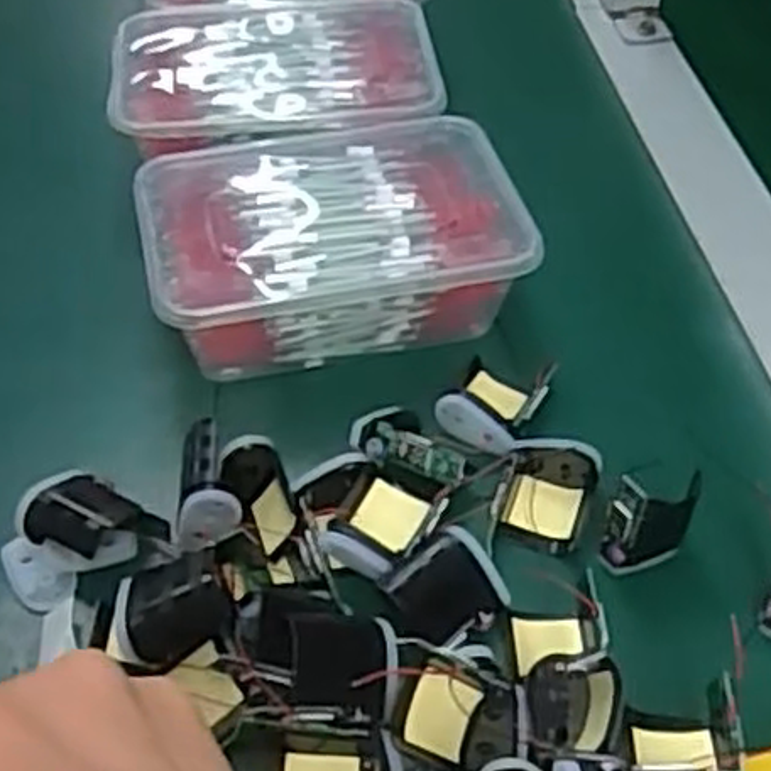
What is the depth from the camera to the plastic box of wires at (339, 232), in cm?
52.2
